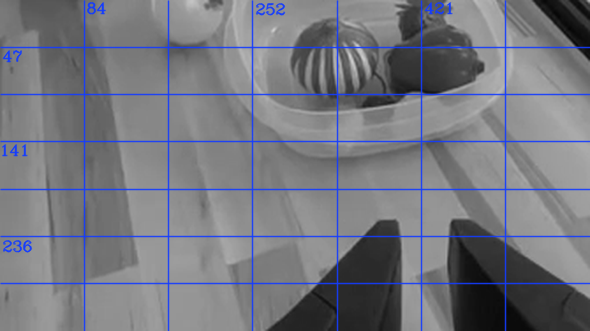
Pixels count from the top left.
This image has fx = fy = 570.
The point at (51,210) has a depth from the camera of 35.3 cm.
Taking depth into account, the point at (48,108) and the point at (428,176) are 25.4 cm apart.
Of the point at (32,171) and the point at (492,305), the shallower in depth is the point at (492,305).
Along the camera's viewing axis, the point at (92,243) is 33.5 cm out.
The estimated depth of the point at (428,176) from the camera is 33.4 cm.
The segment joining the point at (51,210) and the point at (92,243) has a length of 3.7 cm.
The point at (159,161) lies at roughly 36.6 cm from the camera.
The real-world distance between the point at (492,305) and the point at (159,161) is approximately 31.1 cm.
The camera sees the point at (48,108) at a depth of 40.5 cm.
